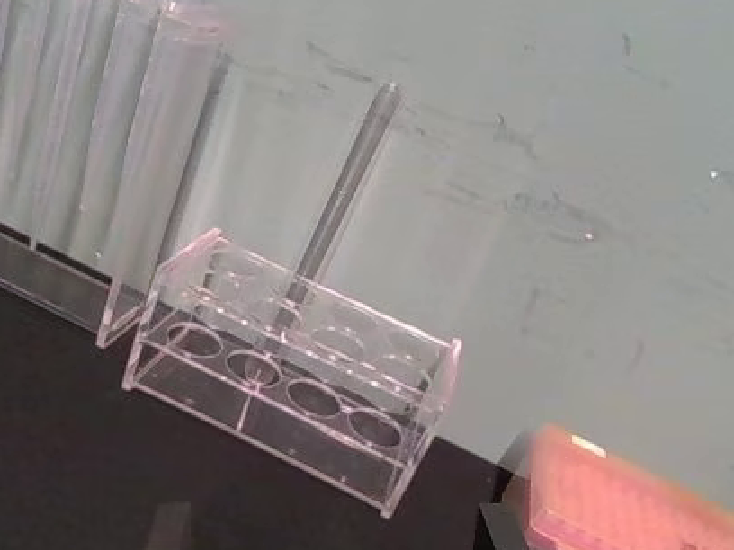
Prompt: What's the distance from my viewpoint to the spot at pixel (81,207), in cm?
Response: around 43.4 cm

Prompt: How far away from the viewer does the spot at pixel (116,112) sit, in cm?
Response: around 40.2 cm

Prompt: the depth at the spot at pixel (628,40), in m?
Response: around 0.349 m

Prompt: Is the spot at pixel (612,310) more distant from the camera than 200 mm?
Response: yes

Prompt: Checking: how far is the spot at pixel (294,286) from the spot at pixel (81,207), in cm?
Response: around 14.8 cm

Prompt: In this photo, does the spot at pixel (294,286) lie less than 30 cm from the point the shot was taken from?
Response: no

